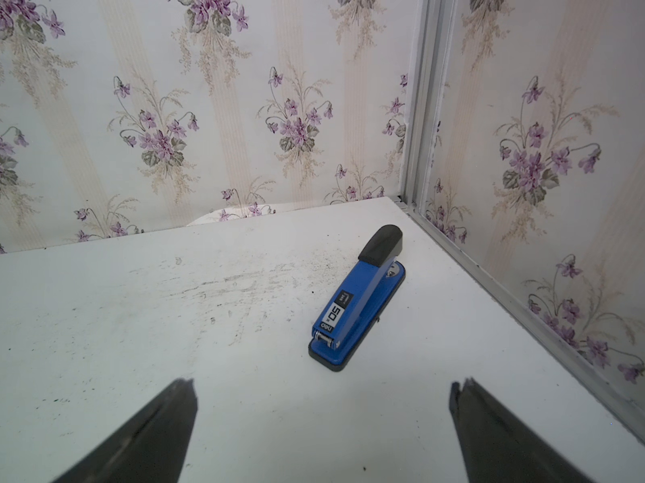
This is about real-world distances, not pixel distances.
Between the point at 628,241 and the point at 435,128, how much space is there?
12.40 inches

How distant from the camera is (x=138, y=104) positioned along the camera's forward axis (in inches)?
16.02

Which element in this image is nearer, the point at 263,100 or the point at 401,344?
the point at 401,344

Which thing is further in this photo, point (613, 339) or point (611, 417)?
point (613, 339)

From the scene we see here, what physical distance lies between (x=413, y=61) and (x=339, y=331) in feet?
1.51

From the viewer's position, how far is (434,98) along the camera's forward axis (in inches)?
18.77

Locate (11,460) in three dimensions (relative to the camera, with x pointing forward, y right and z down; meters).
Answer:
(0.184, -0.216, 0.142)

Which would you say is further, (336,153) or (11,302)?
(336,153)

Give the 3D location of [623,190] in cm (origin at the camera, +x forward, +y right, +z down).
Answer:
(25.2, 27.3, -4.3)

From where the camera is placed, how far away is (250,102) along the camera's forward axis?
440mm

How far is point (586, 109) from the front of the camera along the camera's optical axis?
0.27 metres

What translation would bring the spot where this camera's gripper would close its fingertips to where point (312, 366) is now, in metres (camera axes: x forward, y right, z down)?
(0.143, -0.007, 0.053)

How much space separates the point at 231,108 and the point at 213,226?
0.600 feet

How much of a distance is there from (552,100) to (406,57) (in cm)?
24.9

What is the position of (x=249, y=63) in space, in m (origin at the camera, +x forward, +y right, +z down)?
(0.416, -0.113, -0.257)

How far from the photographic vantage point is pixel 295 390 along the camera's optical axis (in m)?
0.22

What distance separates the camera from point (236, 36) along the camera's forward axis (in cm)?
39.7

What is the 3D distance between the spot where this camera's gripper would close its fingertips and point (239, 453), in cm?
13.7

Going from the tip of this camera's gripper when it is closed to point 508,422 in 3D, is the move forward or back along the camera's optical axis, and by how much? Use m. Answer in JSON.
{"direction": "back", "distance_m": 0.023}

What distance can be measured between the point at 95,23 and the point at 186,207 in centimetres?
26.1

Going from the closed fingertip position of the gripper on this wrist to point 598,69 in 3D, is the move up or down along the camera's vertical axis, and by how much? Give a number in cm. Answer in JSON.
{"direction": "up", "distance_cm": 20.0}

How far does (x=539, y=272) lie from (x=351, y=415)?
293 millimetres

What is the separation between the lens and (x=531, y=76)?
1.041 ft

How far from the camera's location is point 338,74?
45.1 cm

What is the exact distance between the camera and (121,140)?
42.2 centimetres

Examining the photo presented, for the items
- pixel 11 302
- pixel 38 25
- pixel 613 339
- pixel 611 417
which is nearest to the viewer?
pixel 611 417

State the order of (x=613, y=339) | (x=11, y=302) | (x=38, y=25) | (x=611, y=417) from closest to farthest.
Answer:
(x=611, y=417) < (x=613, y=339) < (x=11, y=302) < (x=38, y=25)
